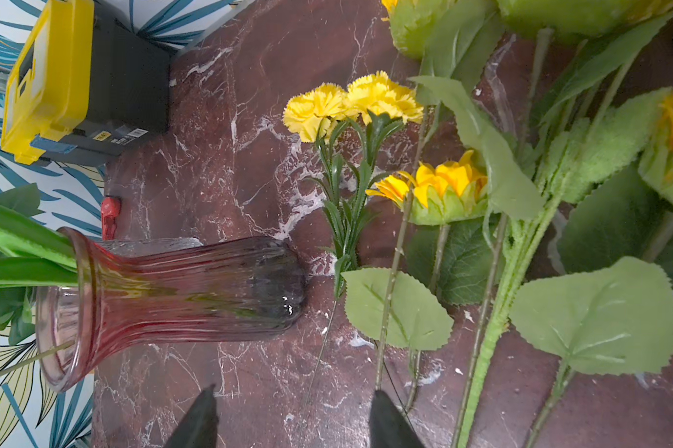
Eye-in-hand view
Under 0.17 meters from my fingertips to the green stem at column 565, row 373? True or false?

false

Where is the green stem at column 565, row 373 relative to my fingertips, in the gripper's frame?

0.181 meters to the right, then 0.093 meters down, then 0.090 meters forward

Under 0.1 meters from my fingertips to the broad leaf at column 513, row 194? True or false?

false

